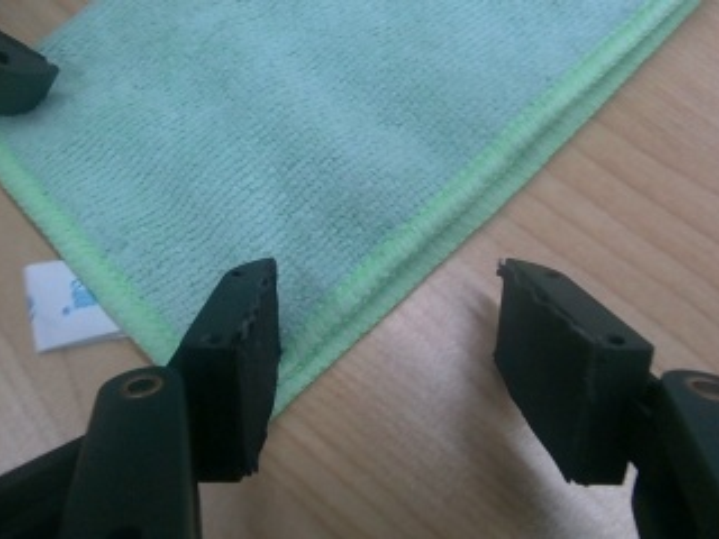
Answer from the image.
Q: Is it the spot at pixel column 185, row 189 or the spot at pixel column 551, row 23 that's farther from the camera?
A: the spot at pixel column 551, row 23
Q: Is it the spot at pixel column 529, row 457 or the spot at pixel column 659, row 133 that's farther from the camera?
A: the spot at pixel column 659, row 133
Q: Where along the depth axis is the spot at pixel column 102, row 378, counting from the camera? [inches]
A: 4.3 inches
Q: In this picture, how far from the camera is the spot at pixel column 423, row 418? [inches]
A: 4.2 inches
